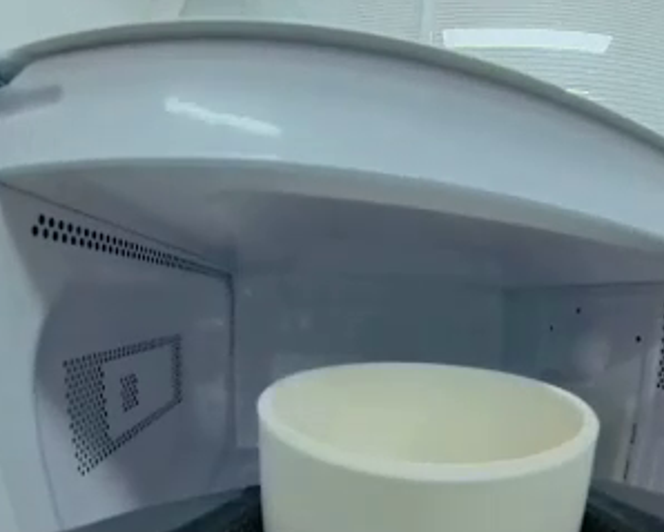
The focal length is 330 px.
> Can you tell how far point (157, 410) is from the camera in millimeters?
230 mm
> How far away does point (228, 444) sit from the point where this was shot in millimeters?
316 mm
> Verify: point (424, 341) has smaller depth from the camera than point (119, 421). (yes/no)
No
> Which sits closer to the camera, point (660, 426) or point (622, 239), in this frame?
Point (622, 239)
> Estimate depth: point (647, 127). (in millimeters)
69 mm
